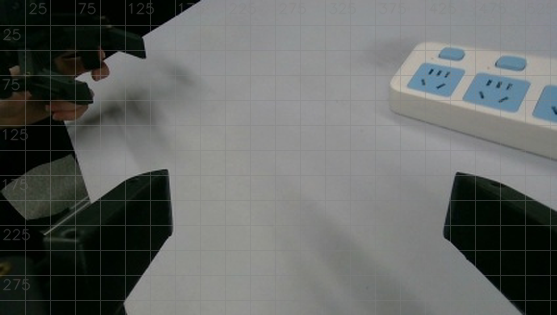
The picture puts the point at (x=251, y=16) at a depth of forty-five centimetres.
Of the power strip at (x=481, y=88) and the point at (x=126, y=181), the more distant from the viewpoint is the power strip at (x=481, y=88).
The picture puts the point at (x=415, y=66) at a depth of twenty-four centimetres.
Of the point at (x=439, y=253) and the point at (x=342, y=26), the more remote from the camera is the point at (x=342, y=26).
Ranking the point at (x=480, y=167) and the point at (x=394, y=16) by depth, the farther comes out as the point at (x=394, y=16).
